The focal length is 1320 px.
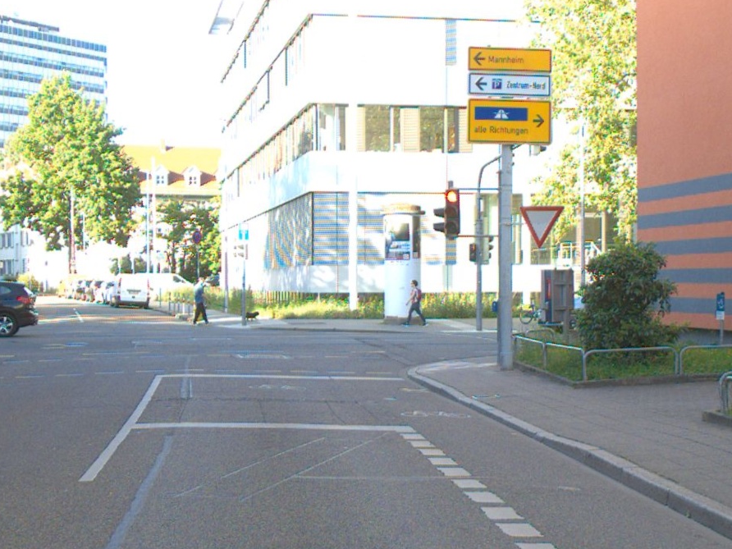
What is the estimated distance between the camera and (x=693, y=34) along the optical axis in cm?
2672

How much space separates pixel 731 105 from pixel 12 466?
17.4m

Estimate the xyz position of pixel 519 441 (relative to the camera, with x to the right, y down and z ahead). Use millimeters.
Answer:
(1633, 1686, 14063)

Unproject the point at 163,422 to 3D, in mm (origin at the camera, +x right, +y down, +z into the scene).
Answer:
(-2311, 1609, 15114)

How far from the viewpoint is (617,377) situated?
1973 cm

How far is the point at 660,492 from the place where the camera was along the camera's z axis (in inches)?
405

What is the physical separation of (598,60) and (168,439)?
32898mm

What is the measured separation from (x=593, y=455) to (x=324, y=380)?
10657mm

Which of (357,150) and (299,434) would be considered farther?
(357,150)

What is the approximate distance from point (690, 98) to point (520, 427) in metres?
13.4

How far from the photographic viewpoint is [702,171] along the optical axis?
26319mm

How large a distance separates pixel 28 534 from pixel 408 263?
3996cm

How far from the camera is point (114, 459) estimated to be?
11.9 m

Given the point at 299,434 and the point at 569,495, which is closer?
the point at 569,495

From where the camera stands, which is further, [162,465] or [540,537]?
[162,465]

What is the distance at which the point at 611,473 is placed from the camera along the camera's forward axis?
11.6 meters

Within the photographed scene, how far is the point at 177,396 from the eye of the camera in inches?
736

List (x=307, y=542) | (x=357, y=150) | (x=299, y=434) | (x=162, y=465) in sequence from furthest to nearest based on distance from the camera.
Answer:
(x=357, y=150), (x=299, y=434), (x=162, y=465), (x=307, y=542)

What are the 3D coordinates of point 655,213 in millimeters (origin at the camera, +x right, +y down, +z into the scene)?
(6215, -1246, 28597)

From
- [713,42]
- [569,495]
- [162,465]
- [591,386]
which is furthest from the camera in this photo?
[713,42]

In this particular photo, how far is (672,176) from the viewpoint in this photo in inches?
1090

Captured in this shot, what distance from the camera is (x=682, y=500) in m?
9.82

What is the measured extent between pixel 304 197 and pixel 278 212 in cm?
1053
